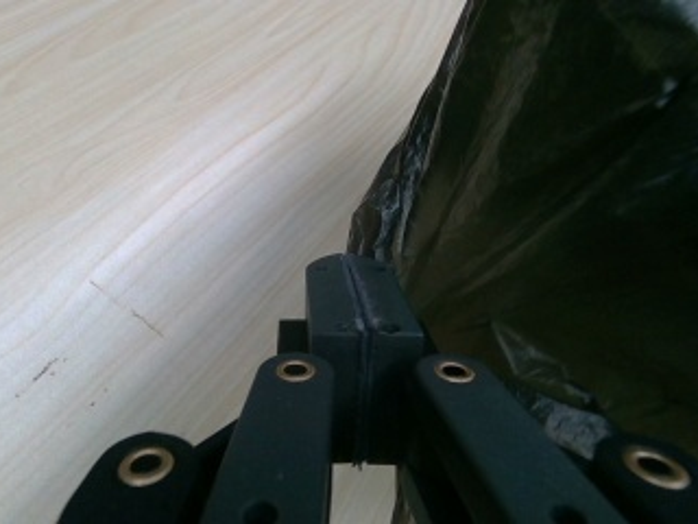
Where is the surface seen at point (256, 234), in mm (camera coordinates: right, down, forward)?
(-52, -15, 260)

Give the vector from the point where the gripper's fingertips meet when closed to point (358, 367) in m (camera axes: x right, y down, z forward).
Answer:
(0.003, 0.011, -0.031)

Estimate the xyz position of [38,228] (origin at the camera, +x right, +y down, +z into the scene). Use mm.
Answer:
(-157, -17, 224)

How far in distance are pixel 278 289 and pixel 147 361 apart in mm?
74

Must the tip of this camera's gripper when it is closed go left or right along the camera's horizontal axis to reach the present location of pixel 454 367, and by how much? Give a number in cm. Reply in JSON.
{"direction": "right", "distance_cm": 1.8}

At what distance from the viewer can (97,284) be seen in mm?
219

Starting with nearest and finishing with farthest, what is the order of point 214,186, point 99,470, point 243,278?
point 99,470 < point 243,278 < point 214,186

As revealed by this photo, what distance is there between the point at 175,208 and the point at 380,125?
15.7 centimetres

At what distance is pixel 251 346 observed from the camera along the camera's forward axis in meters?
0.226

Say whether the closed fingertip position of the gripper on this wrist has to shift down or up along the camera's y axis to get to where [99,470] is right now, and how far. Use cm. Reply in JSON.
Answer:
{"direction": "down", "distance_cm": 1.7}

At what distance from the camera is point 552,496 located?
0.051 m

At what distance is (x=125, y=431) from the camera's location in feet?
0.625

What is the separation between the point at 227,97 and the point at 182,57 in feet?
0.151

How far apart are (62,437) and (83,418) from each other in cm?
1.1

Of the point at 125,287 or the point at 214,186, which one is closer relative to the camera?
the point at 125,287

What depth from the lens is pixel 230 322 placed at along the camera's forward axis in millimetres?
230

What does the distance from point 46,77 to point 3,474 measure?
0.227 m

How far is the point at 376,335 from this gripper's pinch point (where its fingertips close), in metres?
0.032

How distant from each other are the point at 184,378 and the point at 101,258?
7.6cm

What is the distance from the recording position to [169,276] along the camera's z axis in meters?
0.232

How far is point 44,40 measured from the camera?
11.25 inches

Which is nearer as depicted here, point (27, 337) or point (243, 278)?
point (27, 337)

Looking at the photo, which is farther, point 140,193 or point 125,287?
point 140,193

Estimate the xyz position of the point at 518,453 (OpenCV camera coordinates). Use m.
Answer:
(0.020, 0.022, 0.057)

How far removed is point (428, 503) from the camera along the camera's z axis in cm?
6.9

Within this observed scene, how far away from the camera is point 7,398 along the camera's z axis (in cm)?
18.3

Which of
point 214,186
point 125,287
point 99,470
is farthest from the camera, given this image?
point 214,186
